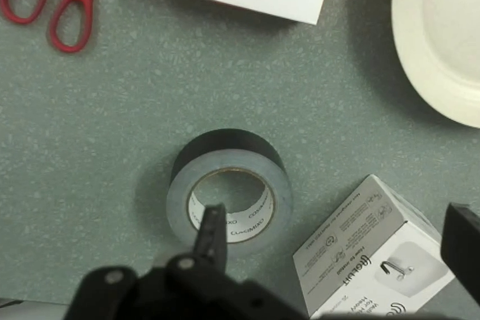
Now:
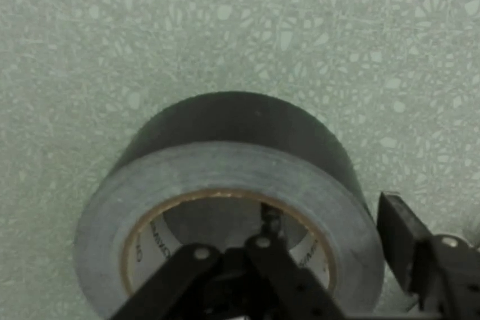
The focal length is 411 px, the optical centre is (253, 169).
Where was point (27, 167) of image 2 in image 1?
[128, 156]
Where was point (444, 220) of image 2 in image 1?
[322, 194]
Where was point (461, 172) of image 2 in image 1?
[329, 171]
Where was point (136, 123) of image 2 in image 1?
[188, 139]
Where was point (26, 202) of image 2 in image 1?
[122, 174]
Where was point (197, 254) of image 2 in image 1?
on the gripper
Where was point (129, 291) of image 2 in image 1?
[187, 212]
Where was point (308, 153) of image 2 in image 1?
[268, 156]
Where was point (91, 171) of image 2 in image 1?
[160, 160]
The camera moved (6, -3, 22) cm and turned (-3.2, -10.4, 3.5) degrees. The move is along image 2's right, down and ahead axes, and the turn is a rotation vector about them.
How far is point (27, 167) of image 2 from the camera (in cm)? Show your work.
Match in image 1: (128, 156)
Lens distortion: small
Corrected for the turn = (128, 156) rotated by (3.2, 10.4, -3.5) degrees = (205, 139)
Disparity in x = 205 - 27 = 178 px
Pixels from centre = 205 - 253 = -48 px
Depth = (focal length * move right - pixels from centre * move ahead) / disparity = (411 * 6 - (-48) * 22) / 178 = (2466 - (-1056)) / 178 = 3522 / 178 = 19.8 cm
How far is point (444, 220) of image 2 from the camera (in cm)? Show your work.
Match in image 1: (322, 194)
Lens distortion: small
Corrected for the turn = (322, 194) rotated by (3.2, 10.4, -3.5) degrees = (403, 165)
Disparity in y = 165 - 220 = -55 px
Pixels from centre = 165 - 169 = -4 px
Depth = (focal length * move down - pixels from centre * move ahead) / disparity = (411 * (-3) - (-4) * 22) / (-55) = (-1233 - (-88)) / (-55) = -1145 / (-55) = 20.8 cm
